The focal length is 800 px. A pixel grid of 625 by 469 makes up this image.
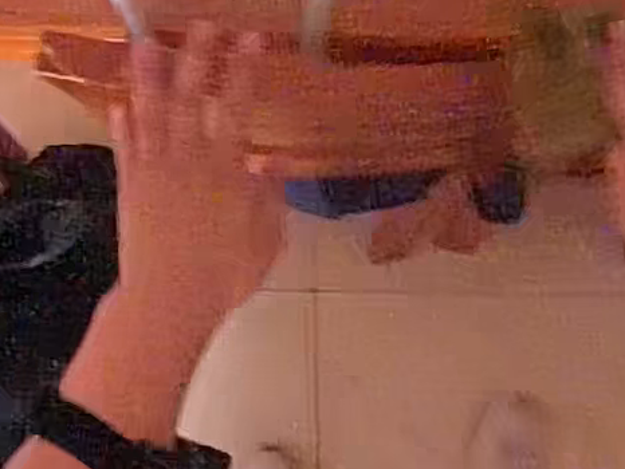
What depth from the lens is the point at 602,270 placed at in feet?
4.13

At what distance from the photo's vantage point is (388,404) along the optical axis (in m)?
1.35

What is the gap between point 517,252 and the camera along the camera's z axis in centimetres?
130.1

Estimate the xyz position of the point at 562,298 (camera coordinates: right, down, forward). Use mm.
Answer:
(370, 93, 1290)

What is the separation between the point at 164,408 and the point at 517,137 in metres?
0.85

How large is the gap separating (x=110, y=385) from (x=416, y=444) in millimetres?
1011

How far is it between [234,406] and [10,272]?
0.42m

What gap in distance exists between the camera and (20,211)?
1223 millimetres

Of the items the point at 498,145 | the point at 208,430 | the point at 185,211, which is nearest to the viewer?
the point at 185,211

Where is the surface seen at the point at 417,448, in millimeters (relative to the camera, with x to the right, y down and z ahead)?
(161, 337, 1344)

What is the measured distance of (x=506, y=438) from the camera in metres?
1.32

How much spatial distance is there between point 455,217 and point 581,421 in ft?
1.14

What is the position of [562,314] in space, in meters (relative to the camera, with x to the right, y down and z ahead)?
(0.369, 0.117, 1.291)

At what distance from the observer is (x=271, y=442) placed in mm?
1330

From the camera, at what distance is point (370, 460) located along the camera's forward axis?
4.417 feet

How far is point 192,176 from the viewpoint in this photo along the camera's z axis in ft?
1.48

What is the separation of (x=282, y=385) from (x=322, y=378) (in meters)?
0.07

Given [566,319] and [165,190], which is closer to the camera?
[165,190]

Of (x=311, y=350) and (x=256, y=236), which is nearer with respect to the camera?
(x=256, y=236)

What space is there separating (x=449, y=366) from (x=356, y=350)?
0.485 feet

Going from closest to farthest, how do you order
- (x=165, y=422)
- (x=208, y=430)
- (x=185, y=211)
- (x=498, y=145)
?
(x=165, y=422) < (x=185, y=211) < (x=498, y=145) < (x=208, y=430)

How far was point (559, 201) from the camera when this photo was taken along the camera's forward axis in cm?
126.9
